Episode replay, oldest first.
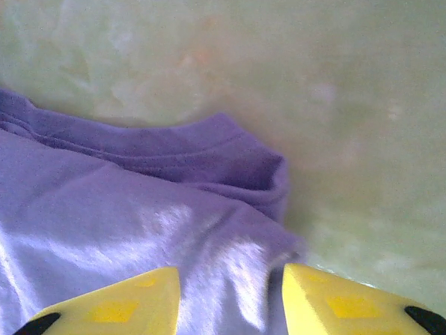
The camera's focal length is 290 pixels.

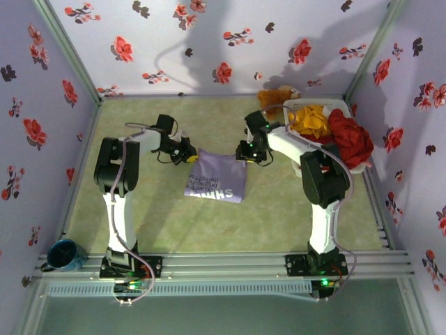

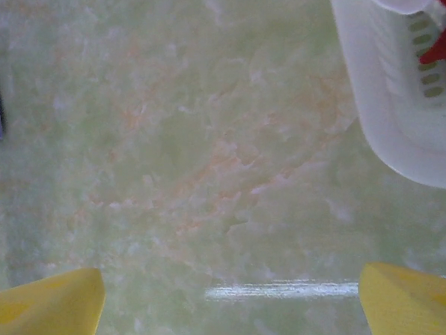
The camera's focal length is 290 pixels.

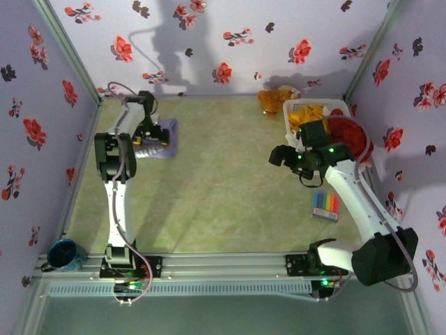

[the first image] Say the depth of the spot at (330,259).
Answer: Depth: 11.7 centimetres.
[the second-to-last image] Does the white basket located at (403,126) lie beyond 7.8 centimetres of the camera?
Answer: Yep
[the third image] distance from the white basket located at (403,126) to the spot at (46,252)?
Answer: It's about 44.6 centimetres.
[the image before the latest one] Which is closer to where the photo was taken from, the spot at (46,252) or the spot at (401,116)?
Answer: Going with the spot at (401,116).
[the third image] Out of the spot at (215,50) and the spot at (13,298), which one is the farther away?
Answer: The more distant is the spot at (215,50).
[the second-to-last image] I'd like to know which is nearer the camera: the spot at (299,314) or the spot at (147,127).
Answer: The spot at (299,314) is closer.
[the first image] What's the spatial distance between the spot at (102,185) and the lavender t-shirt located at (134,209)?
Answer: My estimate is 1.9 centimetres.
